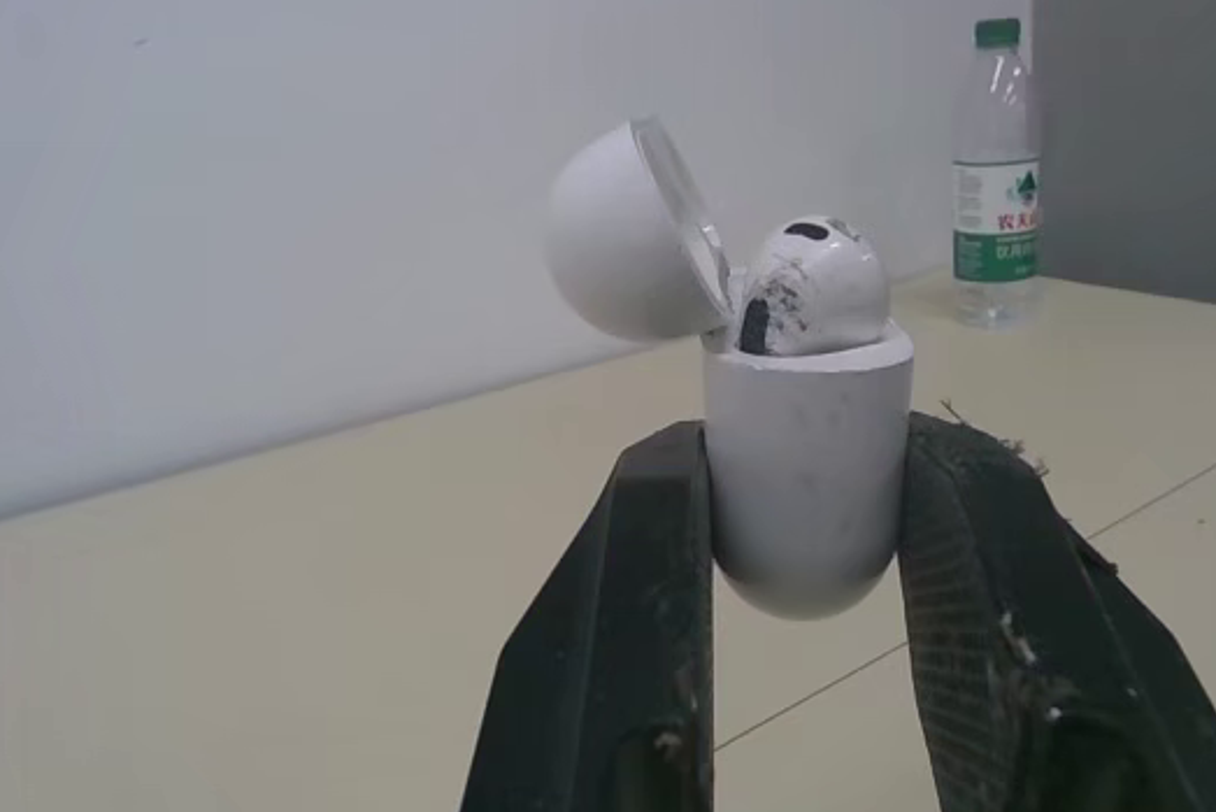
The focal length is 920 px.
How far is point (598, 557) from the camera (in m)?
0.072
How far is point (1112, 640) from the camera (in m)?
0.066
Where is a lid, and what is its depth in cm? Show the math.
Location: (638, 261)
Edges: (586, 146), (671, 337)
Span in pixels = √((671 - 586)² + (337 - 146)²) = 209 px
True span ≈ 1.9 cm
Distance from the camera = focal length × true span / span in pixels = 920 × 1.9 / 209 = 8.4 cm
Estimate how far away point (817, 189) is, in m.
0.824
